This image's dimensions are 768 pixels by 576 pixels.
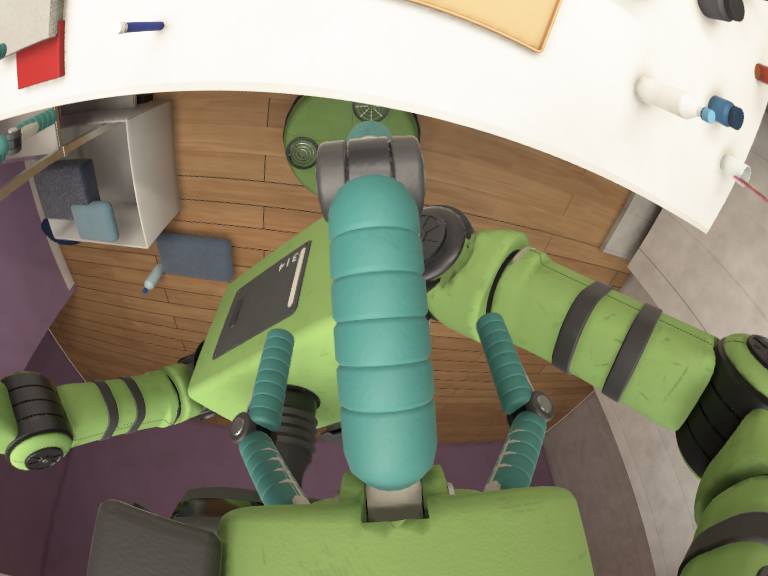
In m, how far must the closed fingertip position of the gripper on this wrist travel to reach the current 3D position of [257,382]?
0.067

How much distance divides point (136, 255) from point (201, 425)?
8.018ft

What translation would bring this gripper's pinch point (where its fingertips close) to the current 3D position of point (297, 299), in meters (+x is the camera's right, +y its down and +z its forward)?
(-0.087, 0.014, 0.193)

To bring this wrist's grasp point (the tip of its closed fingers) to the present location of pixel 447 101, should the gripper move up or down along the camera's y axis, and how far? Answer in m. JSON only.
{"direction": "up", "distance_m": 0.323}

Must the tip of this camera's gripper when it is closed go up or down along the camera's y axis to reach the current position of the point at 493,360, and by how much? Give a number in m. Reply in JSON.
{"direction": "down", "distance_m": 0.033}

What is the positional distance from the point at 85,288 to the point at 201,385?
261.7 cm

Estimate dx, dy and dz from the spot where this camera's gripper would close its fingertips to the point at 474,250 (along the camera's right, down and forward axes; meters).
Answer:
(0.076, -0.028, 0.128)

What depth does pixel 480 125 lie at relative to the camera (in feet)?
1.738

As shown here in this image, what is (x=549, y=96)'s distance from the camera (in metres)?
0.484

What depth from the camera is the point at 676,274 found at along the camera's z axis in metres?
1.298

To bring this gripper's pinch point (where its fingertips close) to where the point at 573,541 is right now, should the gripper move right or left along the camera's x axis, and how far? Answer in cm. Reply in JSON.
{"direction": "right", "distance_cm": 3.2}

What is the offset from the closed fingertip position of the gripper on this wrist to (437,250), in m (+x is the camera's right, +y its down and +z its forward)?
(0.046, -0.029, 0.138)

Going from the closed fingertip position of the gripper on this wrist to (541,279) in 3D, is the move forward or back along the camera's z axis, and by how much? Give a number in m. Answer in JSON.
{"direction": "forward", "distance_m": 0.088}

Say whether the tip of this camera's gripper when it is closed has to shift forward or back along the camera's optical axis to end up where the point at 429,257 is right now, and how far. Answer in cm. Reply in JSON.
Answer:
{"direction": "forward", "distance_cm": 13.9}

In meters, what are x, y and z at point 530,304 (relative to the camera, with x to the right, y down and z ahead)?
(0.105, 0.012, 0.217)

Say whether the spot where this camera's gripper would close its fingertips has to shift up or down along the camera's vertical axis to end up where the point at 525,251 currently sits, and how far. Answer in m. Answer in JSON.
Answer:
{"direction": "up", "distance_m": 0.027}

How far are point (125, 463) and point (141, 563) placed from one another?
430.5 centimetres

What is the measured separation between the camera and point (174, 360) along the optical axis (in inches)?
95.52

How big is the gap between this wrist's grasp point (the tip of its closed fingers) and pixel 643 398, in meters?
0.181

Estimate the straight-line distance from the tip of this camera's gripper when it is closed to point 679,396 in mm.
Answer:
195
